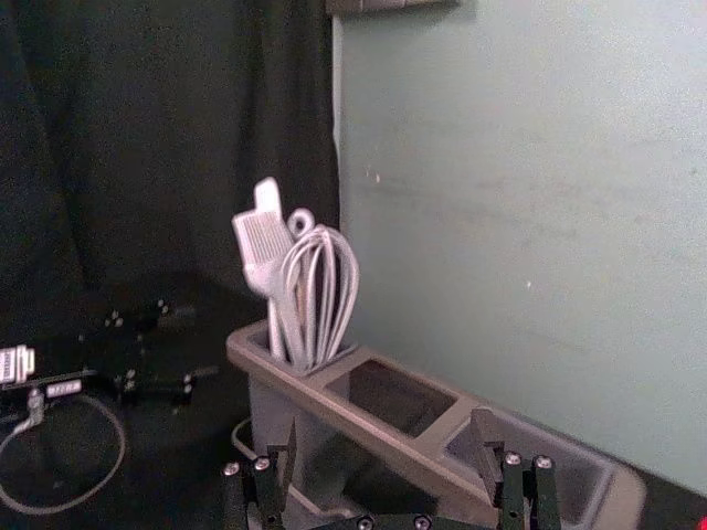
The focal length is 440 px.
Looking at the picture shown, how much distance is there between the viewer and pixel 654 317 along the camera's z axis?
63.1 centimetres

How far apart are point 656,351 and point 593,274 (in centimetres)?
14.2

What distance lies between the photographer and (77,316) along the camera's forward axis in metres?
0.661

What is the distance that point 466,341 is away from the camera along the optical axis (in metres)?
0.837

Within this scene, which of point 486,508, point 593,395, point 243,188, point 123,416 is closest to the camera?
point 486,508

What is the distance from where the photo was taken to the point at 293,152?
0.867 metres

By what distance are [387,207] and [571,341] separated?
412mm

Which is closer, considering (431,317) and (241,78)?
(241,78)

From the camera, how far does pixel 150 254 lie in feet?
2.615

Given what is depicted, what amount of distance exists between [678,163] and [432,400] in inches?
21.42

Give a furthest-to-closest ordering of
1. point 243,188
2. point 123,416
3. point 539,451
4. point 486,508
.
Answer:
point 243,188
point 123,416
point 539,451
point 486,508

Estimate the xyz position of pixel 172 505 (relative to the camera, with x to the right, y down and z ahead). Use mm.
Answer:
(-147, 196, 353)

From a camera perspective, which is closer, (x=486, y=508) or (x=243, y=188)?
(x=486, y=508)

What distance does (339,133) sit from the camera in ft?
2.921

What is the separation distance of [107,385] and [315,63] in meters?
0.690

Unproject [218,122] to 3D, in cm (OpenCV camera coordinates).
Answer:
(-24.3, -26.1, 78.3)

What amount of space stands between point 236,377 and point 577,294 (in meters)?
0.531

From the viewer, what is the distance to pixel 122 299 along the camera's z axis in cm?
72.0

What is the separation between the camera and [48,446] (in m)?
0.405

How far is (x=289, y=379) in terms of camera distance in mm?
250

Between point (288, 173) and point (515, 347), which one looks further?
point (288, 173)

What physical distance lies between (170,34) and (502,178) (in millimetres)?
587

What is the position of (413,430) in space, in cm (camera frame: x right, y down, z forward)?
(3.0, 8.2, 21.6)
